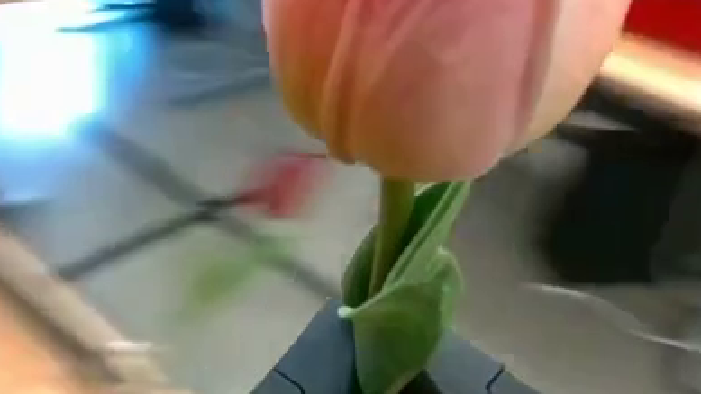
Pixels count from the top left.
Tell me how far into the scene the spot at pixel (550, 53) sits, measured from the camera. Give it in meters. Number only.
0.08
how far the spot at pixel (368, 331) from the spot at pixel (146, 53)
Give it in meters. Number only.
3.47
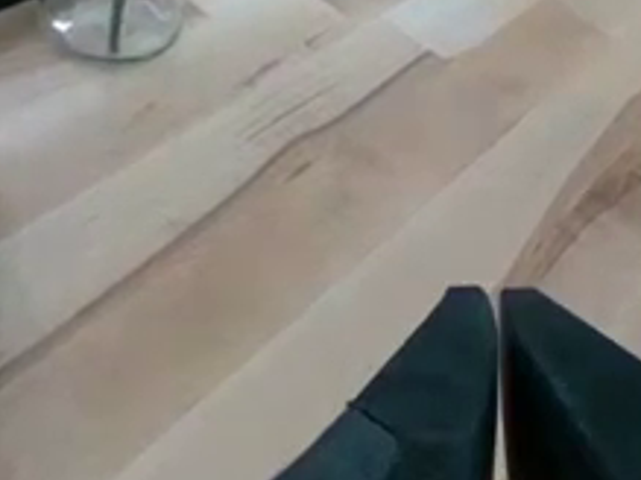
Tell me how far into the scene the spot at pixel (352, 452) sits, measured from the camera. Give it in meters. Number only.
0.07
how far the spot at pixel (48, 411) from the spot at pixel (440, 159)
Give it in meters. Number only.
0.19
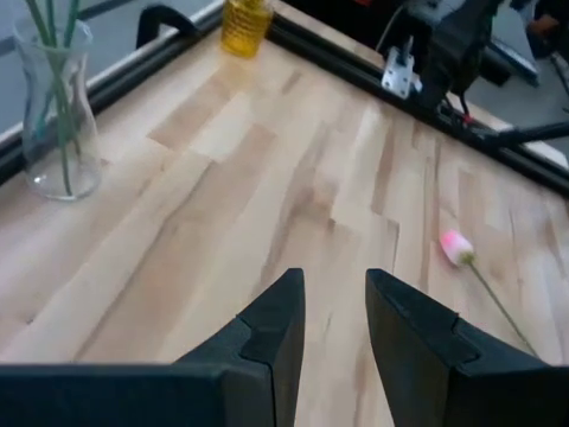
Tell me how far into the scene the spot at pixel (358, 118) sits, measured from the camera. Give it in meters. Number only.
0.60
how far the spot at pixel (155, 46) from the spot at pixel (24, 246)
Give it in meters. Number only.
0.32
